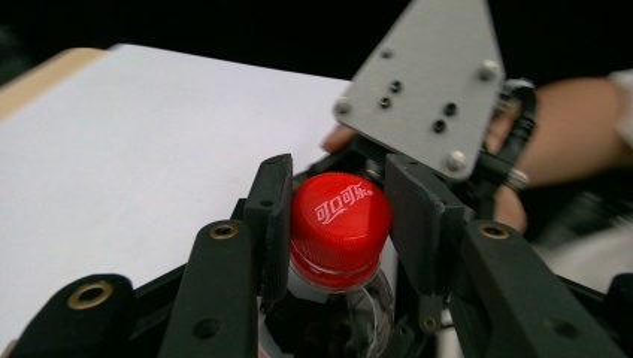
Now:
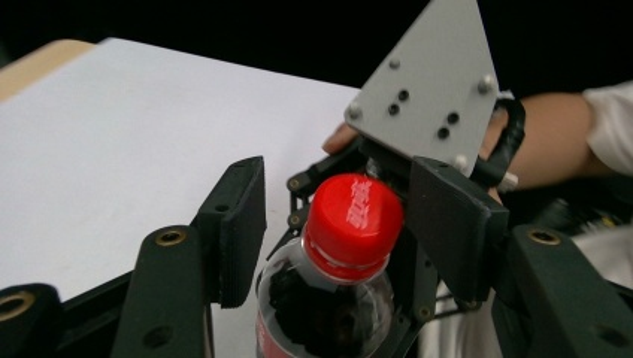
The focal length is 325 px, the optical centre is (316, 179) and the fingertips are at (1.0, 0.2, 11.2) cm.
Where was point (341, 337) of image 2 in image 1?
[331, 350]
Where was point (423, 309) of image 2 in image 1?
[428, 319]
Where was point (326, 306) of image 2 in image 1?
[320, 317]
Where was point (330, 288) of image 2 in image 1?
[320, 299]
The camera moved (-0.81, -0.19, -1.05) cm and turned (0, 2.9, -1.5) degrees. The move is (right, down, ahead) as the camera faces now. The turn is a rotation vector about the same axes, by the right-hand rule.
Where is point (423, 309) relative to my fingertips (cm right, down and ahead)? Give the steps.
Match in image 1: (428, 319)
Lens distortion: small, but the shift is too small to rely on once the turn is undone
Depth ~ 16.2 cm
Right of the camera = (x - centre x) * depth / focal length = (423 - 316) * 16.2 / 325 = 5.3 cm
Down from the camera = (y - centre y) * depth / focal length = (309 - 179) * 16.2 / 325 = 6.5 cm
From the fingertips = (right, down, depth) - fingertips = (5.3, 6.5, 16.2) - (1.0, 0.2, 11.2) = (4.3, 6.3, 5.0) cm
Between the fingers? no
